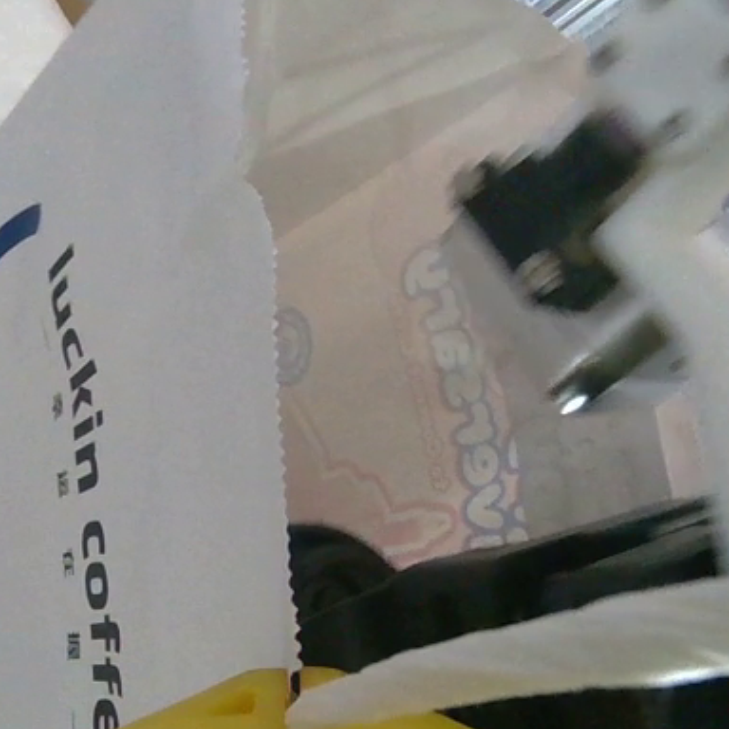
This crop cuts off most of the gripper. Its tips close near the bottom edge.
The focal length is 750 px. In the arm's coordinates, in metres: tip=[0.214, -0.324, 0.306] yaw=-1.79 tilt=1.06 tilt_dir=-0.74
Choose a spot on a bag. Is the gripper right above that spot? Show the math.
Bag: at (120, 397)
Where the gripper would land: (291, 716)
Gap right in the picture ≈ -0.010 m
Gap up in the picture ≈ 0.054 m
Picture right, in the arm's axes = (cos(yaw), sin(yaw)) = (cos(-1.79), sin(-1.79)) = (-0.217, -0.976)
Picture up, in the arm's axes = (-sin(yaw), cos(yaw)) = (0.976, -0.217)
Move = gap right · picture right + gap up · picture up = -0.010 · (-0.217, -0.976) + 0.054 · (0.976, -0.217) = (0.055, -0.002) m
Target = tip + move = (0.214, -0.324) + (0.055, -0.002) = (0.269, -0.326) m
Distance to move = √(0.055² + (-0.002)²) = 0.055 m
Lined up (within 0.02 m)? 0.055 ≥ 0.02, so no
